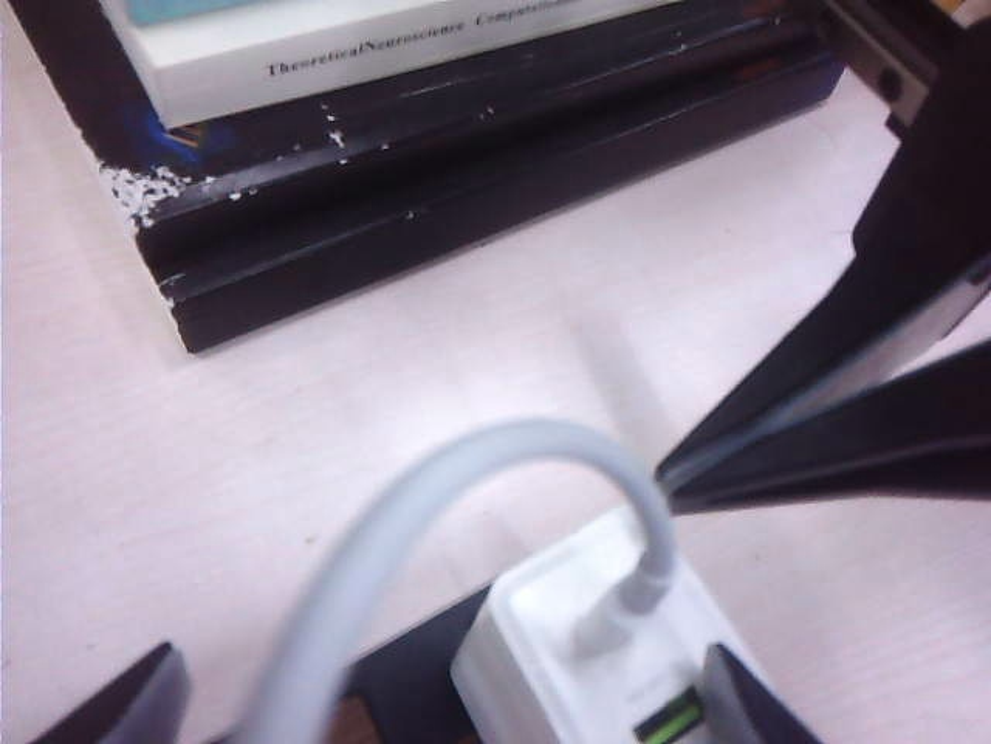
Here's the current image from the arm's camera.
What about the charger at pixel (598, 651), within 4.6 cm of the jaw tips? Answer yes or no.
Yes
